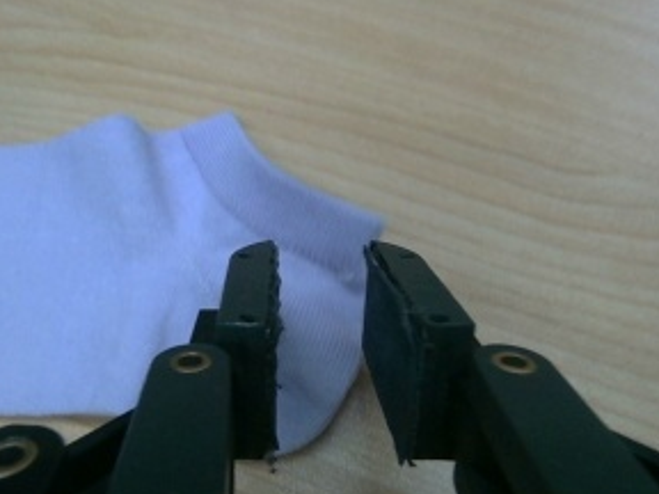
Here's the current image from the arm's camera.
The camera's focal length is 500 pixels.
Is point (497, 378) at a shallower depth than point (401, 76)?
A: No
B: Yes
B: Yes
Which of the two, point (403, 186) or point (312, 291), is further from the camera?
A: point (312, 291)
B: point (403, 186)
B: point (403, 186)
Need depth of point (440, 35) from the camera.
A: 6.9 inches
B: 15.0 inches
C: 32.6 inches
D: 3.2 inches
A: 6.9 inches
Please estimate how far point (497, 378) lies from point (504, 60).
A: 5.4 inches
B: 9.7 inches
A: 5.4 inches
